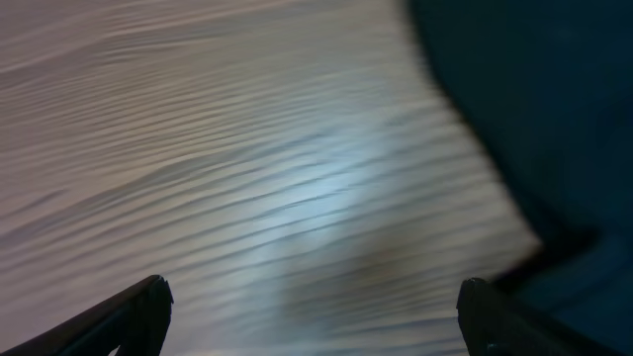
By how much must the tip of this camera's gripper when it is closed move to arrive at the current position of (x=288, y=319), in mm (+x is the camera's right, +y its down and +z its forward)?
(-15, 51, 96)

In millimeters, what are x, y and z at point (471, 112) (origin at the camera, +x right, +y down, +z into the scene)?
(93, -38, 188)

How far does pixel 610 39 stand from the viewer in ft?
0.592

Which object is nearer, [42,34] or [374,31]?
[374,31]

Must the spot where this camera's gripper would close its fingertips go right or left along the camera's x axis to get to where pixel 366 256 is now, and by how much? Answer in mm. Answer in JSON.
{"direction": "right", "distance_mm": 32}

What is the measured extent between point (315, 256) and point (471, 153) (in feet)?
0.367

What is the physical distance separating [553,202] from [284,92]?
17.2 cm

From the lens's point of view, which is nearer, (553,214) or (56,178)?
(553,214)

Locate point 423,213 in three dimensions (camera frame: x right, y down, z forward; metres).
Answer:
(0.065, 0.022, 0.189)

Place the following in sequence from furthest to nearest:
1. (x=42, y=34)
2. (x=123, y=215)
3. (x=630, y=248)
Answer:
(x=42, y=34), (x=123, y=215), (x=630, y=248)

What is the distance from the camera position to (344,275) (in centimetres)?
19.0

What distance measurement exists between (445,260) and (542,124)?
0.316 feet

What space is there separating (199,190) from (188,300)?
2.71 inches

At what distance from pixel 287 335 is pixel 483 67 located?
19.8 centimetres

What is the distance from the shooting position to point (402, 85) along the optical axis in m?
0.199

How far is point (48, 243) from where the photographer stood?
0.701ft

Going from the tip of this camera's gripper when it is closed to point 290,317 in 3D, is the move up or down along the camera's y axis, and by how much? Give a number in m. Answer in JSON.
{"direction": "down", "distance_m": 0.050}

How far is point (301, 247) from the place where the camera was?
0.195 meters

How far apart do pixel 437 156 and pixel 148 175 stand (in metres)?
0.185

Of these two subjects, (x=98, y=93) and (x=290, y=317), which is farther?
(x=98, y=93)

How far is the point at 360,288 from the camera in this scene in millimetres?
189

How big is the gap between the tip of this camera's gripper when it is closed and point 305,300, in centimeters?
10.4

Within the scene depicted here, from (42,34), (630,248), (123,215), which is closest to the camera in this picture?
(630,248)

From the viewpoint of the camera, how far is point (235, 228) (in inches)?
7.91

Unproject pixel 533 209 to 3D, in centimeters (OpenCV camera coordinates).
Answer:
(12.6, 1.9, 18.2)

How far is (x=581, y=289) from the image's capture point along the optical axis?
174mm

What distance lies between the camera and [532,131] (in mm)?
183
